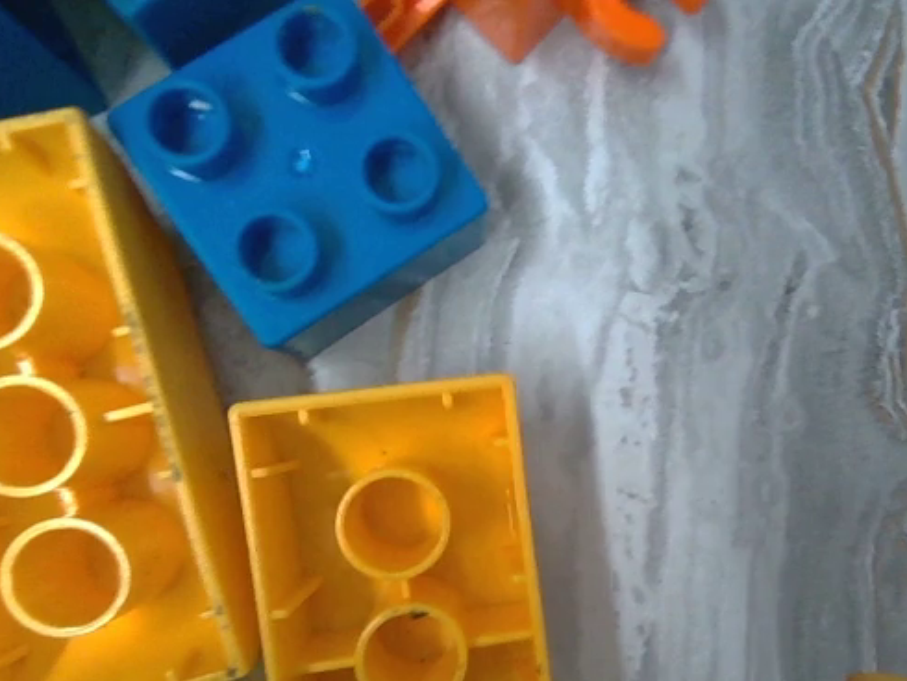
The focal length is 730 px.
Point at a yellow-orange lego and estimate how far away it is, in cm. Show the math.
Pixel: (395, 565)
Edge pixels: (267, 661), (542, 626)
Size in pixels = √((542 − 267)² + (661 − 626)²) = 277 px
Physical size ≈ 3.1 cm
Distance from the camera = focal length × physical size / size in pixels = 730 × 3.1 / 277 = 8.2 cm
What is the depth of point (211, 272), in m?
0.080
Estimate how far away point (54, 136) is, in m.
0.075
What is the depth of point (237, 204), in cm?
8.0
